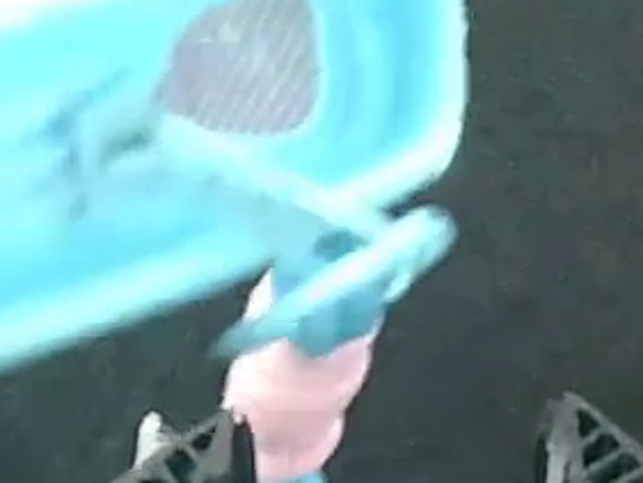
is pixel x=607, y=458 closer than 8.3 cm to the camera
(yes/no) No.
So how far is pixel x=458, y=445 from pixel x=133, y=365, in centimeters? 7.1 cm.
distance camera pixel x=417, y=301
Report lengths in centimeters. 23.3 cm.
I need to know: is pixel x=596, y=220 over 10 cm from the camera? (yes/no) Yes.
